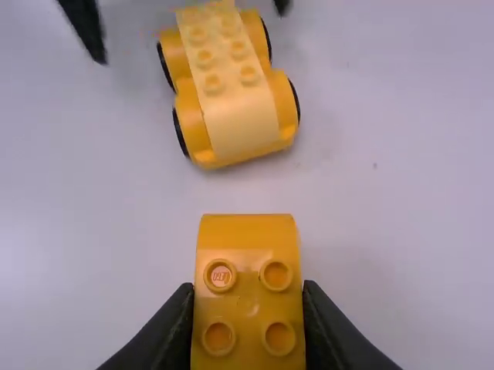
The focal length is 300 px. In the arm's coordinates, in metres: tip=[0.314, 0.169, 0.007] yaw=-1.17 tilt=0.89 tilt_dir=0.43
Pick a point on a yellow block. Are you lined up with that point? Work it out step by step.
Yellow block: at (248, 302)
Where the gripper would land if lowered vertically: (250, 299)
Error right in the image ≈ 0.000 m
Error up in the image ≈ -0.001 m
Image right, in the arm's axes = (cos(yaw), sin(yaw)) = (cos(-1.17), sin(-1.17)) = (0.390, -0.921)
Image up, in the arm's axes = (-sin(yaw), cos(yaw)) = (0.921, 0.390)
Move = error right × image right + error up × image up = 0.000 × (0.390, -0.921) + (-0.001) × (0.921, 0.390) = (-0.001, 0.000) m
New position = tip + move = (0.314, 0.169) + (-0.001, 0.000) = (0.313, 0.169) m
Length of the move = √((-0.001)² + 0.000²) = 0.001 m
Lined up (within 0.02 m)? 0.001 < 0.02, so yes
